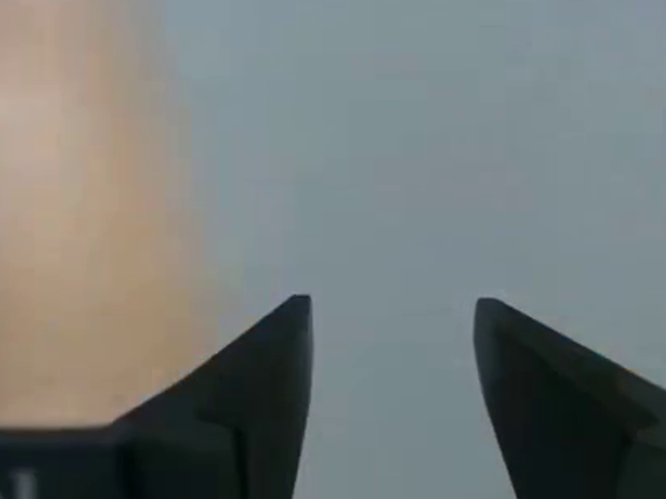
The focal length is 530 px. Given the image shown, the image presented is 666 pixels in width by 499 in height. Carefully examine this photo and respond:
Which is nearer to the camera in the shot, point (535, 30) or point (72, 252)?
point (535, 30)

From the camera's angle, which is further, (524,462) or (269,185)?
(269,185)

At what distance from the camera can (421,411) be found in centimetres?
18.2

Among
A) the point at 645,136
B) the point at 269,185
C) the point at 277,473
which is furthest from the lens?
the point at 269,185

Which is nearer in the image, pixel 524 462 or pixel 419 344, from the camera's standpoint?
pixel 524 462

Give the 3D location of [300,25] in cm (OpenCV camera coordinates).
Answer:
(-1.3, -9.2, 21.7)

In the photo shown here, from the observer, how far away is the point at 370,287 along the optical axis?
0.193 meters

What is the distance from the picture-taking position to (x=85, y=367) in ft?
0.716

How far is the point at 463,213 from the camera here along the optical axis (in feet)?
0.618

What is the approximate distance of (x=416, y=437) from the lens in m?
0.181

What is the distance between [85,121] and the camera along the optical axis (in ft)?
0.778

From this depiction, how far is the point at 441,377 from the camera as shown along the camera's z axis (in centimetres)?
18.2

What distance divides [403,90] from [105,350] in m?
0.157

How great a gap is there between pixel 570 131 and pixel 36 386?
23.2cm

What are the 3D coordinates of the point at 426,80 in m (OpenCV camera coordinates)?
(0.036, -0.064, 0.199)

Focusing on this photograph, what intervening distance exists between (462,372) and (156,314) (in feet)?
0.394

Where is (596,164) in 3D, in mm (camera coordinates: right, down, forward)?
(91, -29, 179)

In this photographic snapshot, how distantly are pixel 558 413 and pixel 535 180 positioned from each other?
12.4 centimetres

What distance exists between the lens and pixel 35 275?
0.231 metres

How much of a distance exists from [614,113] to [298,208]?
4.64 inches

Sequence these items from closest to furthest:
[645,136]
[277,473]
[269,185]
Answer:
[277,473] → [645,136] → [269,185]

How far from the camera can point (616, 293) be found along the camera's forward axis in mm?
171

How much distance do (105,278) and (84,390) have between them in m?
0.045
